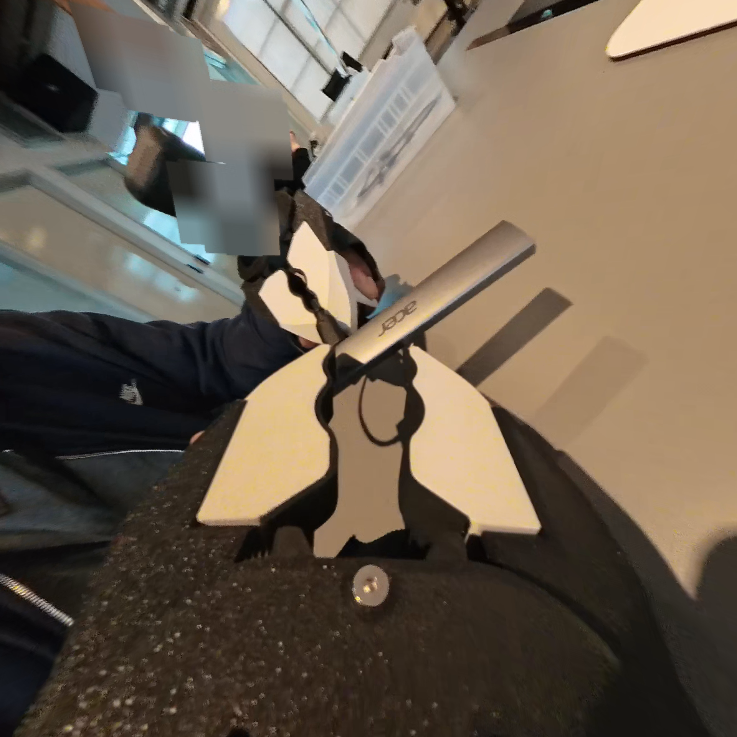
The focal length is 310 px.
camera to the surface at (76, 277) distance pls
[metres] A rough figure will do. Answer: Its depth is about 2.22 m.
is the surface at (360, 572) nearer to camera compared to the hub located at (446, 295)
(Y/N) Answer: Y
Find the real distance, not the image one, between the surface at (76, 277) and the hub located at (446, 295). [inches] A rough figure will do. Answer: 120 in or so.
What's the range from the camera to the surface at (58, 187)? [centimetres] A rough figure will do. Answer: The surface at (58, 187) sits about 254 cm away.
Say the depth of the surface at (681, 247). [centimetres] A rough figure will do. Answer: Roughly 13 cm.
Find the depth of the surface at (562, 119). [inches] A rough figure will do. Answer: I'd say 9 in.
